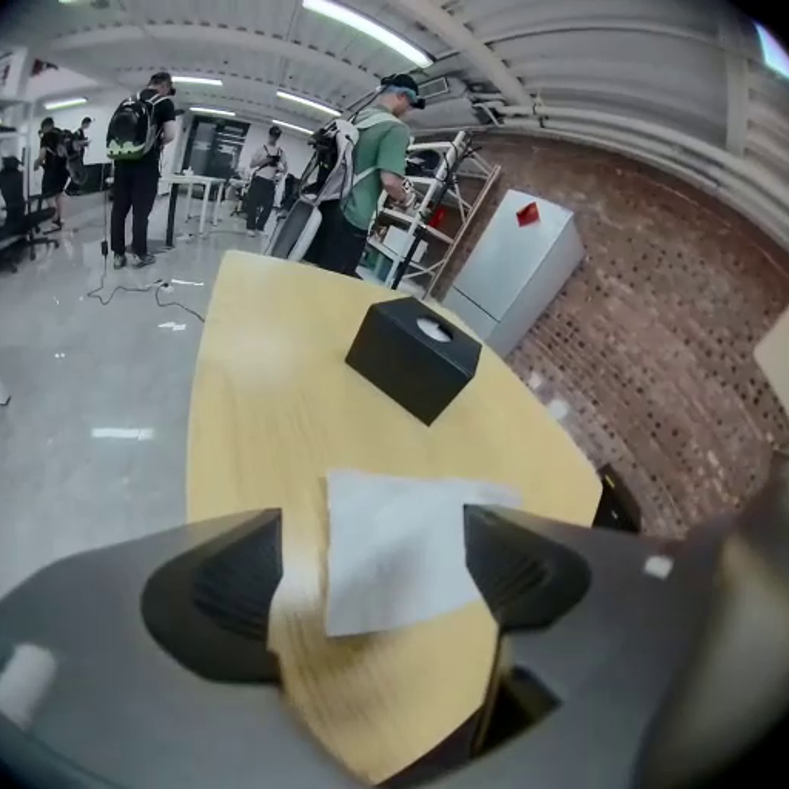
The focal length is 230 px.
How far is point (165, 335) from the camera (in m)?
1.06
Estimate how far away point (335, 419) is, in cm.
19.4
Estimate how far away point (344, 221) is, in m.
1.02
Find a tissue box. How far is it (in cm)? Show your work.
Location: (419, 370)
Endpoints: (366, 317), (460, 389)
Size in pixels = √((460 − 366)² + (389 − 317)²) = 118 px
True size ≈ 11.2 cm
Depth = focal length × true size / size in pixels = 230 × 11.2 / 118 = 21.8 cm
